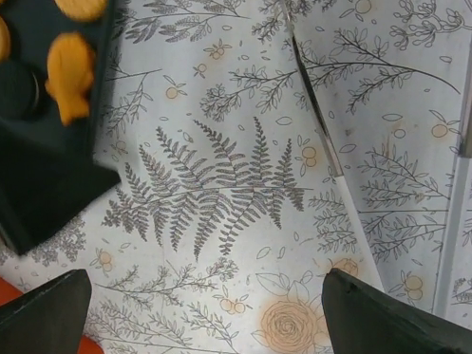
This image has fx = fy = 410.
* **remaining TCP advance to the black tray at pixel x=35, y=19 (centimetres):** 24.7
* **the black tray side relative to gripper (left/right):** left
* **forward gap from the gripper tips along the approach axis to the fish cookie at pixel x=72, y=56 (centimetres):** 20.6
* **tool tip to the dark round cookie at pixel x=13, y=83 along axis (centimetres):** 21.4
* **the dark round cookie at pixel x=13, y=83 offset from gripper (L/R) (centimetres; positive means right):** -15.2
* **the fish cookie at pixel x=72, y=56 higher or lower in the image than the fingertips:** higher
